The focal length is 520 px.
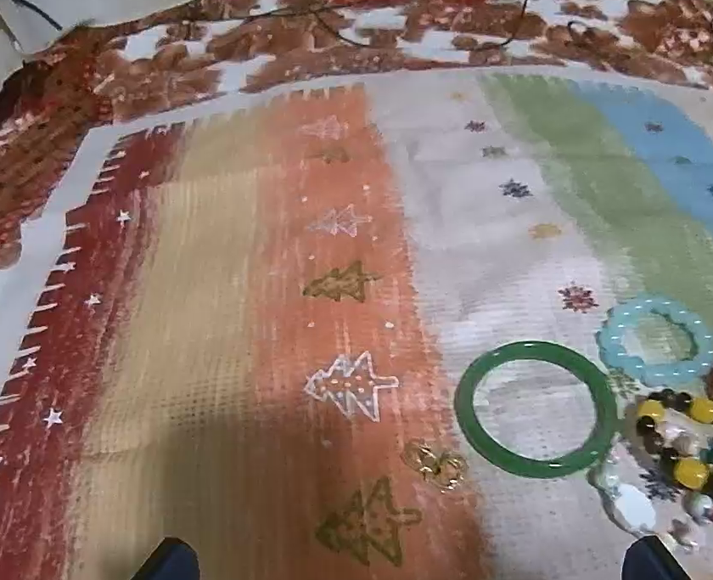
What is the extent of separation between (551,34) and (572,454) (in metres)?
0.683

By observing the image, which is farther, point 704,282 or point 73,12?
point 73,12

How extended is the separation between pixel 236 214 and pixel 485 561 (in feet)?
0.923

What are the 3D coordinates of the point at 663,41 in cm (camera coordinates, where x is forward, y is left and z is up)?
(67.9, -47.4, 43.8)

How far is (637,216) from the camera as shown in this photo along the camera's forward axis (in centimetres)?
33.5

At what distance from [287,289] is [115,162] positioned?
0.978 feet

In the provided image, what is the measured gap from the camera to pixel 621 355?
9.57 inches

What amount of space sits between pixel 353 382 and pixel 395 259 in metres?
0.093

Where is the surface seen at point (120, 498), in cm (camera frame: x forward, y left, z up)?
(20.7, 11.1, -8.9)

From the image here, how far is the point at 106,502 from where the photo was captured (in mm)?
206

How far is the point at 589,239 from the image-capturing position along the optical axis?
31.5cm

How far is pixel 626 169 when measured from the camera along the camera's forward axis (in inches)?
15.17

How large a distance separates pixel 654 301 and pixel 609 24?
66.3 cm

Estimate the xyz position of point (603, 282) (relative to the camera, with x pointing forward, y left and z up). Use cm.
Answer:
(28.4, -14.5, 0.9)

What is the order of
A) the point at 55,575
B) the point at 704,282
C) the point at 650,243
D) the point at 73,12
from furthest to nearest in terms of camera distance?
the point at 73,12 → the point at 650,243 → the point at 704,282 → the point at 55,575

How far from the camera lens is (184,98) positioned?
0.576 metres

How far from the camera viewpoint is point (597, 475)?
194 millimetres

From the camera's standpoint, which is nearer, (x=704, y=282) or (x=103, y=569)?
(x=103, y=569)

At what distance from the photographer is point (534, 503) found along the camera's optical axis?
0.188 m

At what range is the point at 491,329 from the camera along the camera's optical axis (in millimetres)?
262

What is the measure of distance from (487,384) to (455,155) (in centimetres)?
22.5

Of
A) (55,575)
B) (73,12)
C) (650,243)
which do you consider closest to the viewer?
(55,575)

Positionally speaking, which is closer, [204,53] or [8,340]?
[8,340]
